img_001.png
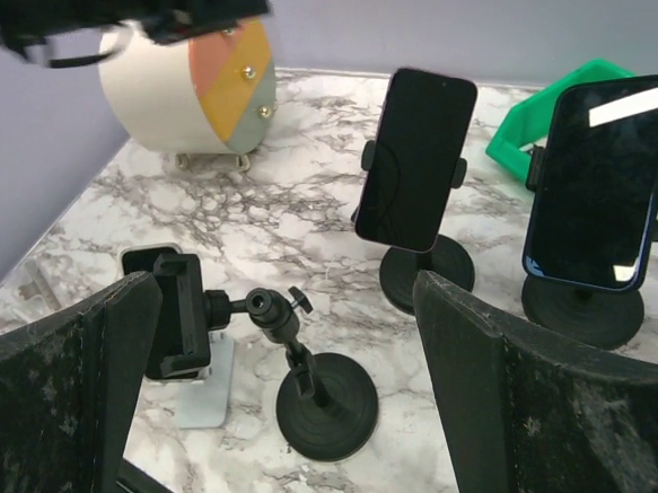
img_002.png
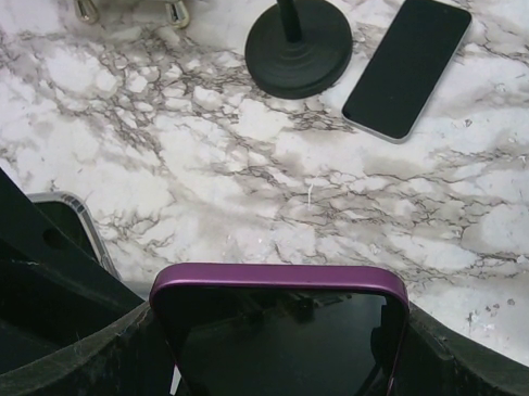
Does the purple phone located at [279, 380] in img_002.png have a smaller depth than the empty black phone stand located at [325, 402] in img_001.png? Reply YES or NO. YES
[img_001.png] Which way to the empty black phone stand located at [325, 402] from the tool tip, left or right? Right
